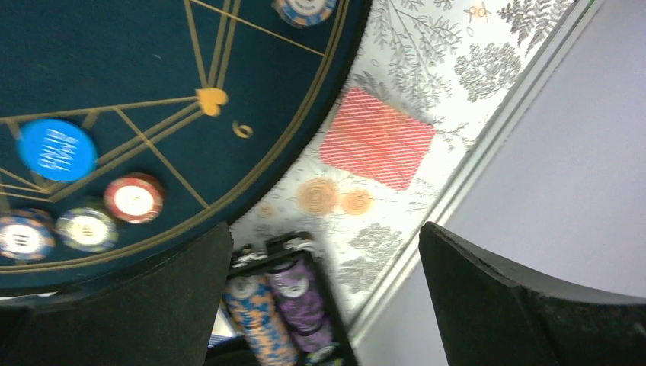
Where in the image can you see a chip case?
[282, 305]
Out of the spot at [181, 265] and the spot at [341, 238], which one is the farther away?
The spot at [341, 238]
